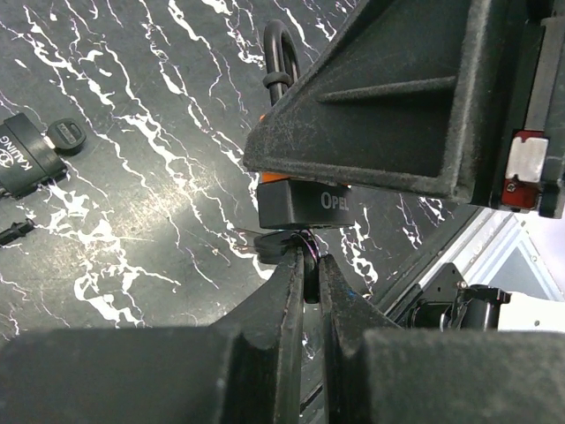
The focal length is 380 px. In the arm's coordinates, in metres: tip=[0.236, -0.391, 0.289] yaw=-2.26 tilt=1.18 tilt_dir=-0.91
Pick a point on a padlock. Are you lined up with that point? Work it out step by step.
Padlock: pixel (16, 152)
Spot straight below the gripper: (183, 289)
Gap right in the picture ≈ -0.150 m
Gap up in the picture ≈ 0.107 m
Picture right, in the arm's axes = (cos(yaw), sin(yaw)) = (cos(-2.26), sin(-2.26)) = (-0.636, -0.772)
Picture up, in the arm's axes = (-sin(yaw), cos(yaw)) = (0.772, -0.636)
Move = gap right × picture right + gap up × picture up = -0.150 × (-0.636, -0.772) + 0.107 × (0.772, -0.636) = (0.178, 0.048) m
New position = tip + move = (0.236, -0.391) + (0.178, 0.048) = (0.414, -0.343) m
Length of the move = √(0.178² + 0.048²) = 0.184 m
Lined up (within 0.02 m)? 0.184 ≥ 0.02, so no
